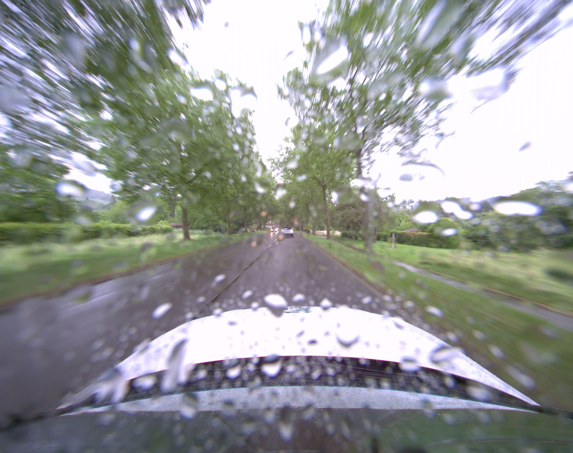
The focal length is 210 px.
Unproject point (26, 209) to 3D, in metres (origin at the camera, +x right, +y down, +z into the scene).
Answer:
(-28.24, -1.71, 22.93)

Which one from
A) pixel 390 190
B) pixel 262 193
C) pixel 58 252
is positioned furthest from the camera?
pixel 390 190

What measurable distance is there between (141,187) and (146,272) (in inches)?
399

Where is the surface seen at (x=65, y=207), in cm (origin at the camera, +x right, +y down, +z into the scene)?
(-2510, -192, 2396)

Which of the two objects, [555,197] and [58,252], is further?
[555,197]

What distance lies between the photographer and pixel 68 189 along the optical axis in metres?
24.8

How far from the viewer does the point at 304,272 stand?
23.7 feet

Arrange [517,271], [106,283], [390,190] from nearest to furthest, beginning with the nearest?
[106,283] < [517,271] < [390,190]

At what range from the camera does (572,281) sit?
900cm

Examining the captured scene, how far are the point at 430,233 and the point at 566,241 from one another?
1195 centimetres

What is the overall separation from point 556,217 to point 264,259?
96.8 feet

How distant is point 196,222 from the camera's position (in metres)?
56.6

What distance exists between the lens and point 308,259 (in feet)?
33.1

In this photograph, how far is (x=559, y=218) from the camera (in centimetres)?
2142

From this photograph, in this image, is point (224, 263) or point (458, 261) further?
point (458, 261)

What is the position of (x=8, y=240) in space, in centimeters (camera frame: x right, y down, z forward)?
(-2288, 121, 1740)

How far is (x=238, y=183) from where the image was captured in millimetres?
20349

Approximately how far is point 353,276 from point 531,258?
17.6 m

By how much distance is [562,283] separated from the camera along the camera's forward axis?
9116 mm

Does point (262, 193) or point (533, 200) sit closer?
point (533, 200)

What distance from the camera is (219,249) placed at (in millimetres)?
14577

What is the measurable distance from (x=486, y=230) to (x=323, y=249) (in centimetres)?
2664

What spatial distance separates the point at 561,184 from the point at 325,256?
2872 cm
